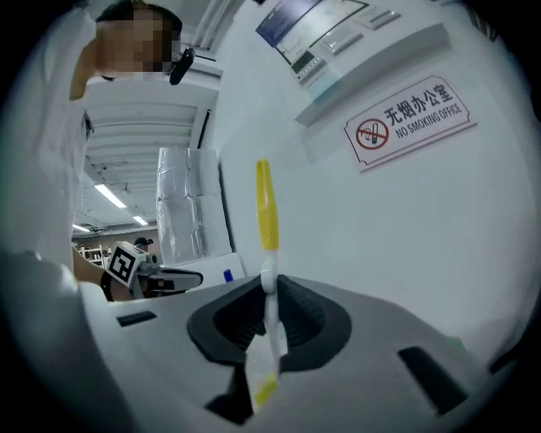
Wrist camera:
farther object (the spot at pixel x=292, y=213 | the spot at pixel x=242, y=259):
the spot at pixel x=242, y=259
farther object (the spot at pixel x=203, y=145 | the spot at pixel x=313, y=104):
the spot at pixel x=203, y=145
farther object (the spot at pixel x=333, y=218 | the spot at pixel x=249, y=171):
the spot at pixel x=249, y=171
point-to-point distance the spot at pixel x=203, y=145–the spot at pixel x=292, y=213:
61.0in
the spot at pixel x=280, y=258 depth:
16.5in
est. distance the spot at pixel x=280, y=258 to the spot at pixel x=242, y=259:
11.7in
